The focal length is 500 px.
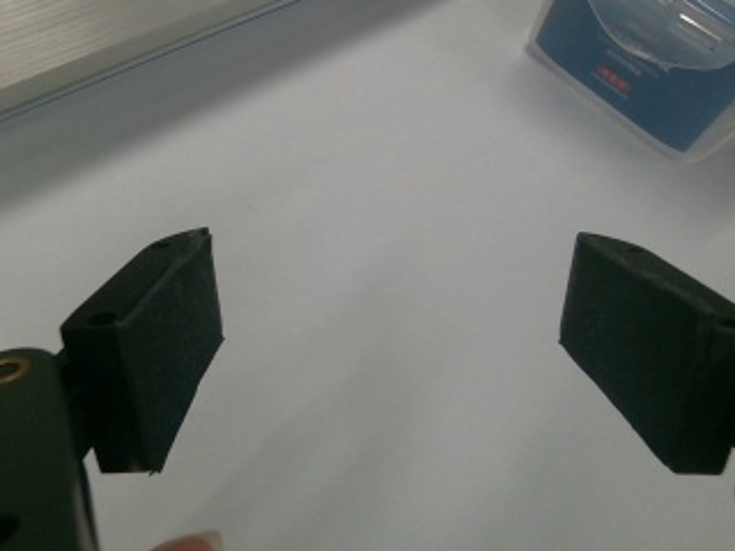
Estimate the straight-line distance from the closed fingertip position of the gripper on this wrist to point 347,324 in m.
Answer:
0.078

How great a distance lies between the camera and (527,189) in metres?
0.231

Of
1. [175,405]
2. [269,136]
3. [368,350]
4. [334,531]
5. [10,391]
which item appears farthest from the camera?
[269,136]

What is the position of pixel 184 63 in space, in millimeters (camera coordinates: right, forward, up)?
(-89, 240, 103)

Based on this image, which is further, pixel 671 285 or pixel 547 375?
pixel 547 375

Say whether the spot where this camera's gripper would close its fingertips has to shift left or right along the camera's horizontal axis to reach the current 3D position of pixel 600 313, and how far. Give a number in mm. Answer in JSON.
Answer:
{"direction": "right", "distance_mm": 42}

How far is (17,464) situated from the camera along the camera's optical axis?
0.054 meters

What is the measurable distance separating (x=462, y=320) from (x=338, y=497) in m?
0.078

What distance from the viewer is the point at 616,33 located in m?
0.252

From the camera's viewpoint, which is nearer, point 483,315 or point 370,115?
point 483,315

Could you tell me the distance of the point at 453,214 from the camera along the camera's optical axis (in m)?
0.217

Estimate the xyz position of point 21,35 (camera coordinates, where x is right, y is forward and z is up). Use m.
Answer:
(-0.151, 0.213, 0.105)

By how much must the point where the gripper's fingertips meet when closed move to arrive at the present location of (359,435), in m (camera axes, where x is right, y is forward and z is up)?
(-0.005, 0.054, -0.056)

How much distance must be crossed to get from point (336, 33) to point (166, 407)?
24.2cm

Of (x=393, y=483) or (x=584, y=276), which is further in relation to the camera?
(x=393, y=483)

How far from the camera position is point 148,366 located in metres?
0.077

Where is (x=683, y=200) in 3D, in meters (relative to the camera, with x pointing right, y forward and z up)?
(0.154, 0.244, 0.036)

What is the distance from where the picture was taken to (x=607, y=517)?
160 mm

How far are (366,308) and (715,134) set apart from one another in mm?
202

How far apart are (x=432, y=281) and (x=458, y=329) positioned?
2.2cm

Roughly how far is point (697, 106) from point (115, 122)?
270 mm

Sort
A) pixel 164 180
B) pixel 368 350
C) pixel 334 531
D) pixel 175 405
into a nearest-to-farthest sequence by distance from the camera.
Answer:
pixel 175 405 → pixel 334 531 → pixel 368 350 → pixel 164 180

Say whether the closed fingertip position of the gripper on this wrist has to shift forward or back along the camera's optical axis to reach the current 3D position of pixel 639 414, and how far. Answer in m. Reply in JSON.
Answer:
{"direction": "back", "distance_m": 0.020}

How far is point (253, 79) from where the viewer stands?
0.241m

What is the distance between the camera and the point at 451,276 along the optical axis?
0.654 ft

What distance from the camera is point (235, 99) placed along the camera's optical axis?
232 mm
